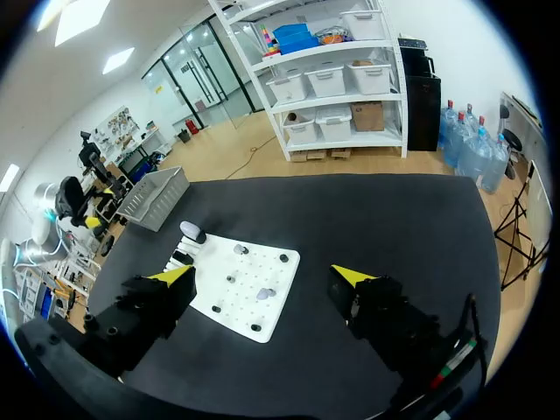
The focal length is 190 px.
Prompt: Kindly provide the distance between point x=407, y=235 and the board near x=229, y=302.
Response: 0.31 m.

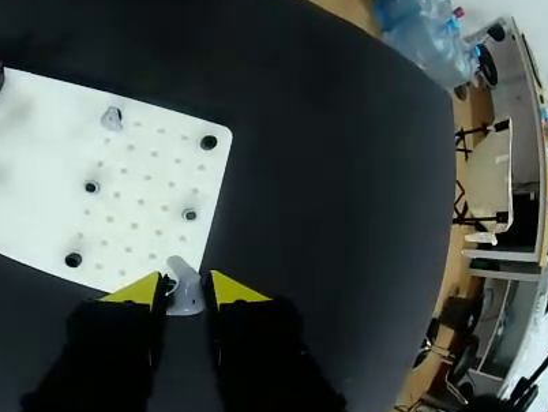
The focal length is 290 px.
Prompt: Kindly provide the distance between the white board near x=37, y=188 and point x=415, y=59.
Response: 1.64 m.

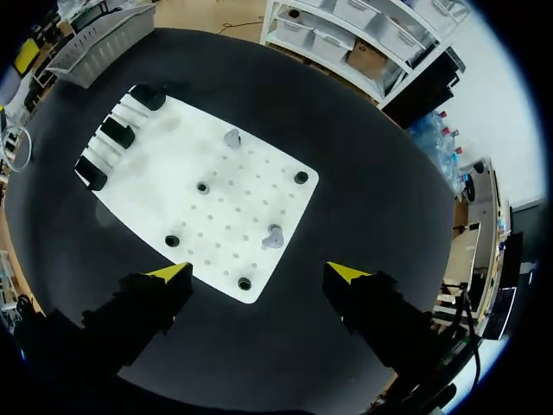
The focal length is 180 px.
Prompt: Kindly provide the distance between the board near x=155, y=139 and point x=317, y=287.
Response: 0.25 m.

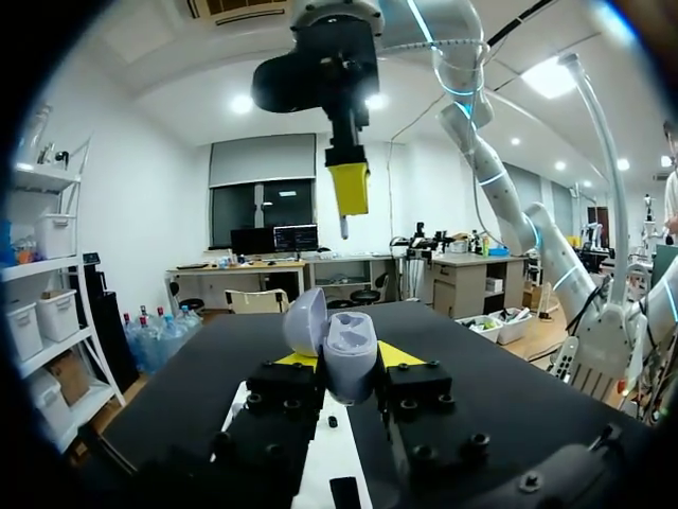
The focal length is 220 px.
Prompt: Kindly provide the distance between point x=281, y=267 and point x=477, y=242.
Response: 2.34 m.

